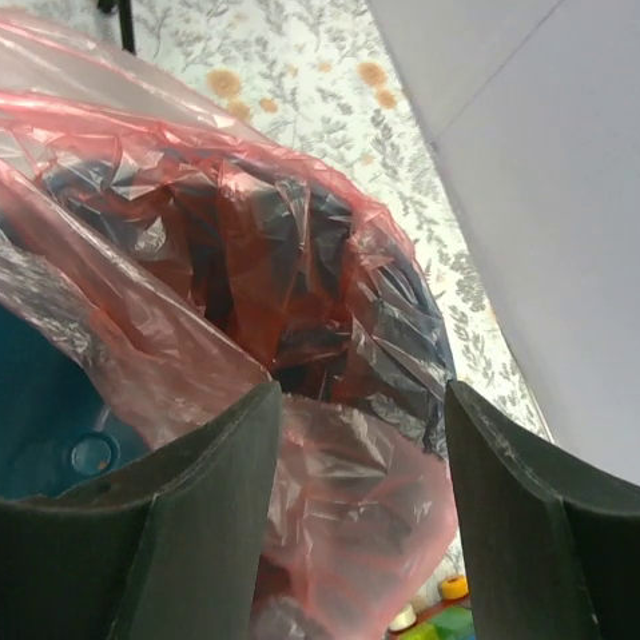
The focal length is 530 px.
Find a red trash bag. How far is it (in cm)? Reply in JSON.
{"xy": [190, 255], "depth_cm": 27.3}
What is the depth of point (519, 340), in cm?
65.0
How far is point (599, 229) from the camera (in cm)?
52.1
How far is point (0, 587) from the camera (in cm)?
4.1
